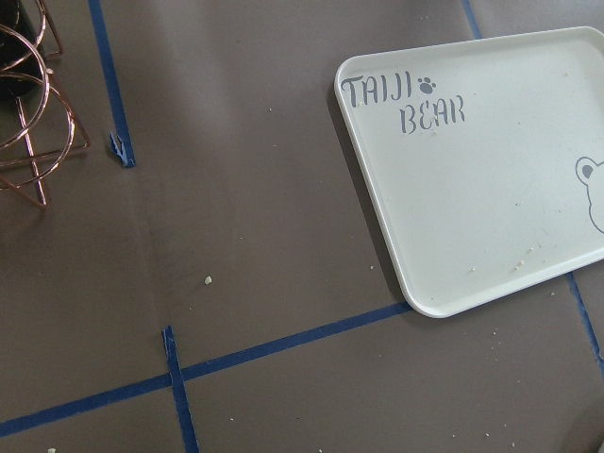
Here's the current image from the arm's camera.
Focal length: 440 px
Taking the spot at <264, 324> as the reference, how far behind it is the spot at <479, 265> in depth?
Options: 6 cm | 14 cm
6 cm

Seen from the camera, which is farther off, the spot at <216, 370> or the spot at <387, 80>?
Options: the spot at <216, 370> | the spot at <387, 80>
the spot at <387, 80>

The spot at <387, 80> and the spot at <170, 119>: distance?
Options: 36 cm | 22 cm
22 cm

If I'm looking through this camera, how far away is the spot at <450, 413>?
Options: 67 cm | 39 cm
39 cm

